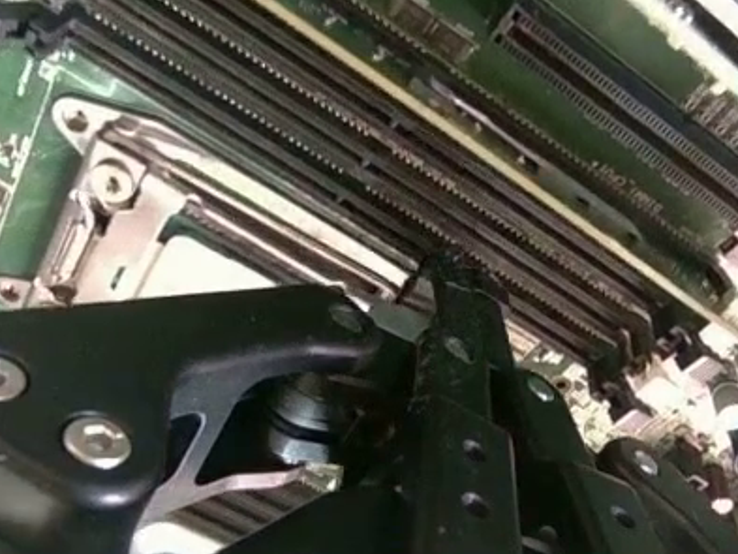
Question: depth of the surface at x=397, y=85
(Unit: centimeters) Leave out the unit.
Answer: 11.3

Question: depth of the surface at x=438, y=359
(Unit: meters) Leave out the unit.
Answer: 0.114

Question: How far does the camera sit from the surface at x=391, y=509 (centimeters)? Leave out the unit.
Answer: 8.3

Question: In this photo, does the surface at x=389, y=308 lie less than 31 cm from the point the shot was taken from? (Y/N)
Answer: Y

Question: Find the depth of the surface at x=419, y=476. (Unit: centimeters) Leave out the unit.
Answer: 8.2

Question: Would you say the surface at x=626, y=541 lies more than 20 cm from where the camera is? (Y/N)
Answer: N

